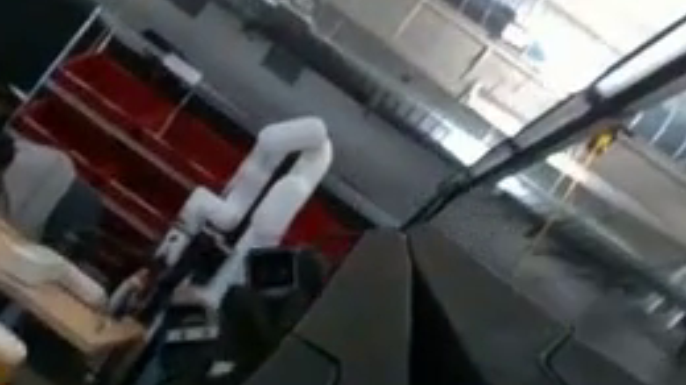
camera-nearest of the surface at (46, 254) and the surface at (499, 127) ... The surface at (46, 254).
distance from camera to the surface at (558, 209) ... 4.69 m.
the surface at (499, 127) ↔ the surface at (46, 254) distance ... 2.53 m.
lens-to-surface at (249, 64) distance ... 4.71 m.
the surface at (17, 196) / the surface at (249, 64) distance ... 1.65 m.
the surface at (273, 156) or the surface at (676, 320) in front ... The surface at (273, 156).
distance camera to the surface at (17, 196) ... 3.47 m.
